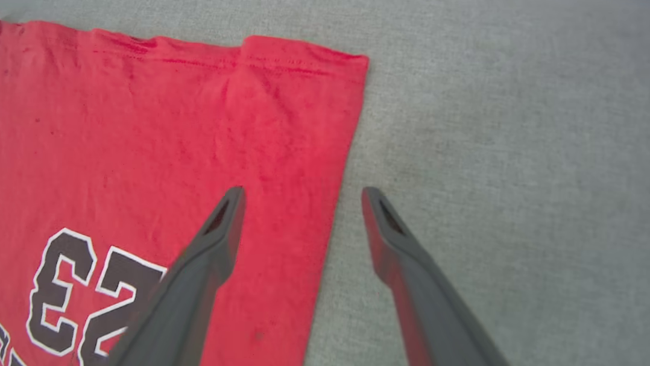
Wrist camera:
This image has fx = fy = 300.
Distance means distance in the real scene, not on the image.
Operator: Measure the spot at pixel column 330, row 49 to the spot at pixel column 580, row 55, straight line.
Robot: 0.15 meters
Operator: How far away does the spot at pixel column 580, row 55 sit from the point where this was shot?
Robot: 0.18 meters
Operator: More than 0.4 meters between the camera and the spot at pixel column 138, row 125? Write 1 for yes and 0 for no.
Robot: 0
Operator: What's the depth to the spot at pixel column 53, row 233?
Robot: 0.18 meters
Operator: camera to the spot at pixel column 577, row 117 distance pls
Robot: 0.17 meters
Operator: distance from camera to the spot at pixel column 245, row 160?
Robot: 0.18 meters
